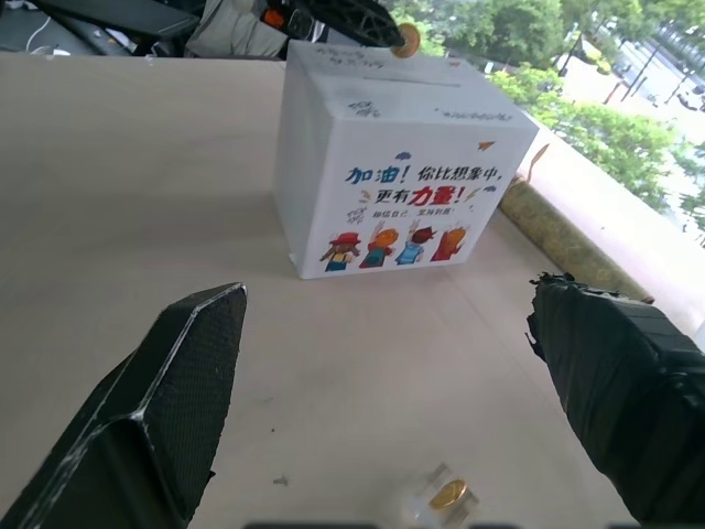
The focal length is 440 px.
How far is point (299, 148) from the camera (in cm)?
32.1
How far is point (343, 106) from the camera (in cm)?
26.9
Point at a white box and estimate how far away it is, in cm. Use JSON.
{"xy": [396, 182], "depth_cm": 29.6}
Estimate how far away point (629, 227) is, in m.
0.521
